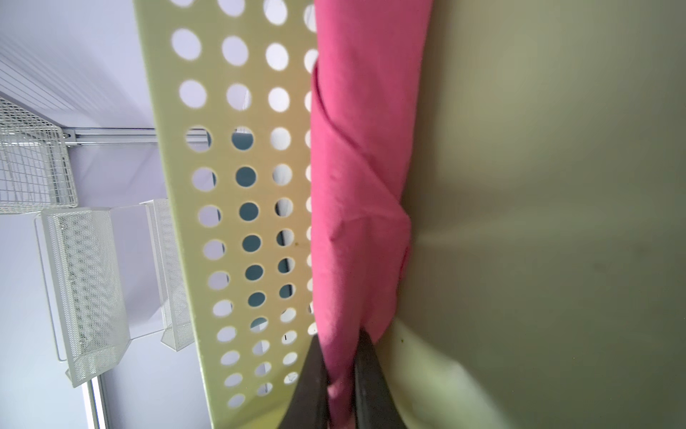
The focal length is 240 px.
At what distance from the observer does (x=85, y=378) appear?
0.481 metres

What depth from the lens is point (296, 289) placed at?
0.132 meters

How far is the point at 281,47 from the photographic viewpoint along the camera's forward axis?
0.097 metres

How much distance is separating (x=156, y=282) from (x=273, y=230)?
2.343 feet

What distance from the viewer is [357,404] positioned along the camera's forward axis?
2.72 inches

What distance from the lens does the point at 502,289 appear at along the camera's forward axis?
6.3 cm

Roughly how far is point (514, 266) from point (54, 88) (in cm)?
64.3

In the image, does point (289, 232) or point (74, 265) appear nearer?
point (289, 232)

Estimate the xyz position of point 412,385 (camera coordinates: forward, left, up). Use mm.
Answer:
(101, -31, -70)

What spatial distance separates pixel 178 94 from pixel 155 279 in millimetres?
732

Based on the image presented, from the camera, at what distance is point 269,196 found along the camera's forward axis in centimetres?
11.1

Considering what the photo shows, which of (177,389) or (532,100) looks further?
(177,389)

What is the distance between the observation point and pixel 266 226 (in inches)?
4.52

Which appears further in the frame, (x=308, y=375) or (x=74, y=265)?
(x=74, y=265)

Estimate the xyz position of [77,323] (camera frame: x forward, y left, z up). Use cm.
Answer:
(56.1, 60.9, -25.3)

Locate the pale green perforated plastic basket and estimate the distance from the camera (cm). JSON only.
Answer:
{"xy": [222, 230], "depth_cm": 10.7}

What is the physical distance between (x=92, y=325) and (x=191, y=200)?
2.478 ft

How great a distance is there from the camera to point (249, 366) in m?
0.131

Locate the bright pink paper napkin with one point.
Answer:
(356, 148)
